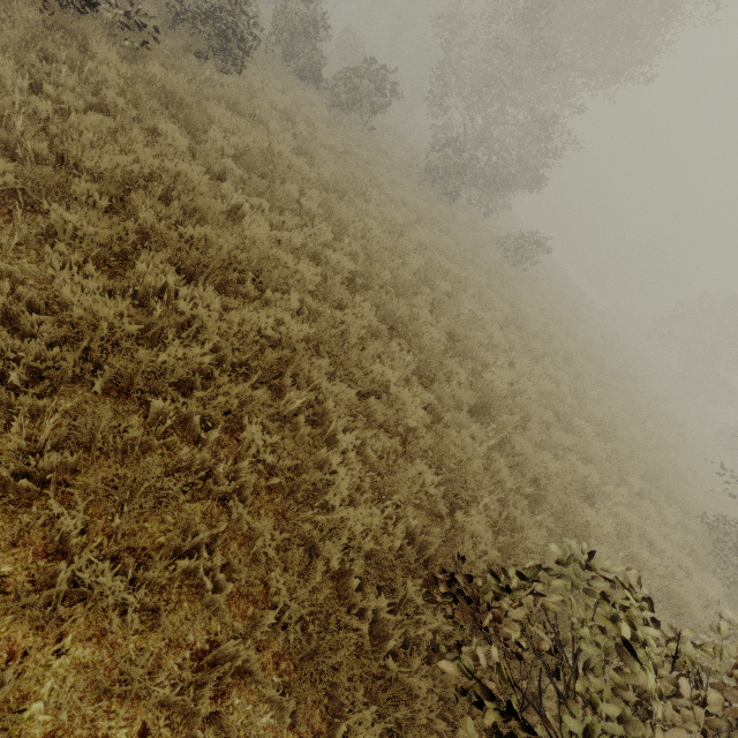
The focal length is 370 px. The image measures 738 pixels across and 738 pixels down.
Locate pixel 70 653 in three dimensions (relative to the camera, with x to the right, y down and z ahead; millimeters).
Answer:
(-1876, 1789, 2322)

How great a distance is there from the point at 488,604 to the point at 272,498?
220 cm

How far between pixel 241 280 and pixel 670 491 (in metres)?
12.6

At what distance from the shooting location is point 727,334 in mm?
33594

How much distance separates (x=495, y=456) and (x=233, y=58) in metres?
13.3

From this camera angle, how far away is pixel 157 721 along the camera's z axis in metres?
2.36

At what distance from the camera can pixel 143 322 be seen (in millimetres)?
3986

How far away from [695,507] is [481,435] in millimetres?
9146

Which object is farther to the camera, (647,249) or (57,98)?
(647,249)

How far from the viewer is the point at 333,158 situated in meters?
12.0

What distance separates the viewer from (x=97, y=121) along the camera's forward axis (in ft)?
17.6

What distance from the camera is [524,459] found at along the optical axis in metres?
6.71

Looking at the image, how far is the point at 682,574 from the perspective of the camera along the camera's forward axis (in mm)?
7555

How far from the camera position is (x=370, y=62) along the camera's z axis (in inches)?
635

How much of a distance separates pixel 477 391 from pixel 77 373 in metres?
6.29

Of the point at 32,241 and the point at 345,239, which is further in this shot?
the point at 345,239

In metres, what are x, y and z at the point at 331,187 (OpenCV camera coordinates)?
(-0.97, -4.70, 9.55)

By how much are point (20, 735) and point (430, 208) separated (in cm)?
1636

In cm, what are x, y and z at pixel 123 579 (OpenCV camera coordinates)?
(-162, 139, 244)

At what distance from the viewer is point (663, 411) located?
1980 cm

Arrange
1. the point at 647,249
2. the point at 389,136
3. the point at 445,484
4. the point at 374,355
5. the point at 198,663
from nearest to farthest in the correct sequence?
the point at 198,663, the point at 445,484, the point at 374,355, the point at 389,136, the point at 647,249

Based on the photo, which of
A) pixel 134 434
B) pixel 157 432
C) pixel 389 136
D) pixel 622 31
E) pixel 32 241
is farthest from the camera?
pixel 389 136
